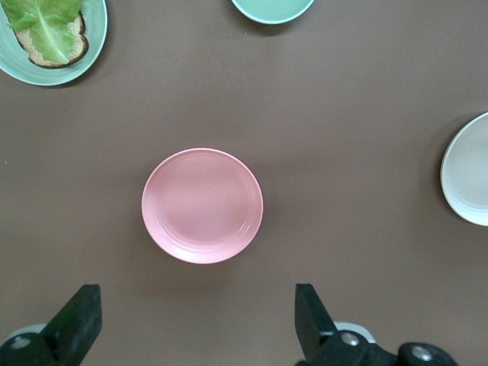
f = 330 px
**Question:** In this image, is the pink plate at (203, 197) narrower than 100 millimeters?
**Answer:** No

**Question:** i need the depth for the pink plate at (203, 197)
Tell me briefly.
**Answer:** 557 millimeters or so.

